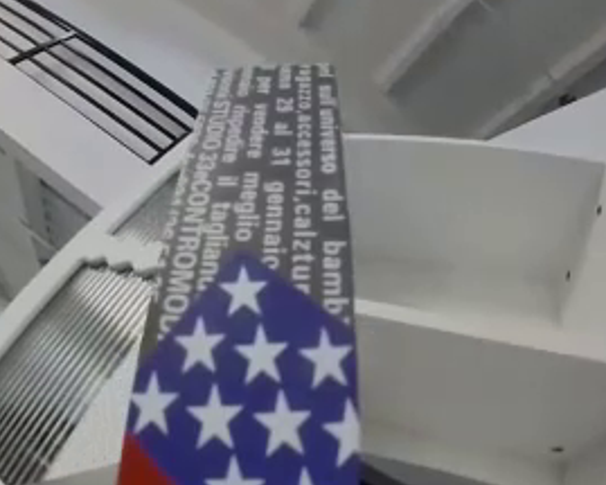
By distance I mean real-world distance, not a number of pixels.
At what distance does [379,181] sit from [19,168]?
8.833ft

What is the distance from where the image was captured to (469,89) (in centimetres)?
385.2

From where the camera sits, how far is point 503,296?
52.4cm

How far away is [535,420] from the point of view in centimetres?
27.5

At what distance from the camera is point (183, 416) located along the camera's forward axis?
2.30 inches

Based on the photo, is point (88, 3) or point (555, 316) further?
point (88, 3)

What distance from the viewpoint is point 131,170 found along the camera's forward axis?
6.624 feet

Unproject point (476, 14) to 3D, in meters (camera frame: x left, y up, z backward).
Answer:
(-1.906, 2.509, -3.278)

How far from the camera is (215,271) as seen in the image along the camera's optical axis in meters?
0.078

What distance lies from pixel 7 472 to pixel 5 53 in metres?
3.664

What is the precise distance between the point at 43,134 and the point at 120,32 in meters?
1.801

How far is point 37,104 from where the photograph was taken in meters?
1.918

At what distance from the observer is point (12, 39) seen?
233.5 cm

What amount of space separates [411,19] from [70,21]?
3.580 m

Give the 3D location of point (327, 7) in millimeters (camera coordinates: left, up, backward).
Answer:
(-311, 2598, -3482)

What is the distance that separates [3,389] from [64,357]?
0.082 m

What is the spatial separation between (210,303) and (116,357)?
0.821 feet

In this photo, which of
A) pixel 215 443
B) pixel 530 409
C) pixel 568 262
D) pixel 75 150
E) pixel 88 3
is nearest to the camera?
pixel 215 443

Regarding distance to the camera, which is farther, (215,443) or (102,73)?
(102,73)

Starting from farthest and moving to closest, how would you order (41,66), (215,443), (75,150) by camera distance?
(41,66)
(75,150)
(215,443)

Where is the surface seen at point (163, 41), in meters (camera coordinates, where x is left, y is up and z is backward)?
(1.373, 2.097, -3.127)

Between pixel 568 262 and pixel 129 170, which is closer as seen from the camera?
pixel 568 262

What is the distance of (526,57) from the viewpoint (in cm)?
336.6
